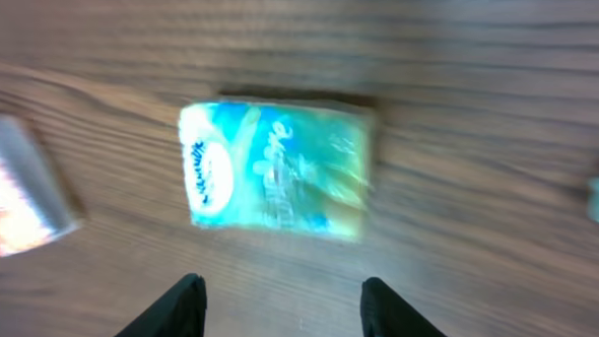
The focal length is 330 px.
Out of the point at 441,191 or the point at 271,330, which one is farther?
the point at 271,330

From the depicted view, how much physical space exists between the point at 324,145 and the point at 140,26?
0.10 meters

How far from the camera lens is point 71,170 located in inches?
7.42

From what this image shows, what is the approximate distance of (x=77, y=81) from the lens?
16.4cm

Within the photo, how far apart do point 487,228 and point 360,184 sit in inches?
2.54

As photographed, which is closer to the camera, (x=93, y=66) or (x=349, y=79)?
(x=349, y=79)

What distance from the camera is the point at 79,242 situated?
21.1 cm

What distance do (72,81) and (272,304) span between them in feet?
0.53

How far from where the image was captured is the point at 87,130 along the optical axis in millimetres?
174

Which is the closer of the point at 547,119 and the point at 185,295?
the point at 185,295

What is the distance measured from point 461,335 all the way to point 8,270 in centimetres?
31.6

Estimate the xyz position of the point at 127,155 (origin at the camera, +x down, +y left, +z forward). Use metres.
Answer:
(-0.007, 0.092, 0.174)

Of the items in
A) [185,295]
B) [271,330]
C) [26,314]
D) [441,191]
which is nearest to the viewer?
[185,295]

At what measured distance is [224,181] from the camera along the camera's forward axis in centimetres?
12.6

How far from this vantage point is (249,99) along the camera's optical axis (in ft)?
0.48

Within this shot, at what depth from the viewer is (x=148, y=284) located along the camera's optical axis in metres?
0.21

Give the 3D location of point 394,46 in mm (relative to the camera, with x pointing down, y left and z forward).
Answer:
(-45, -35, 124)

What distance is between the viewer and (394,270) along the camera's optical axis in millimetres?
159

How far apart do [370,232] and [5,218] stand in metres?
0.20

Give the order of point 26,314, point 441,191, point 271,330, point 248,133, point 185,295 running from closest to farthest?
point 185,295 < point 248,133 < point 441,191 < point 271,330 < point 26,314

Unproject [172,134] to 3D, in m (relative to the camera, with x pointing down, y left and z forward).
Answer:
(-0.017, 0.063, 0.162)

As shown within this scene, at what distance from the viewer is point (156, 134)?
164 millimetres

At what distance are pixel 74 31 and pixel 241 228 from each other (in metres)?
0.13
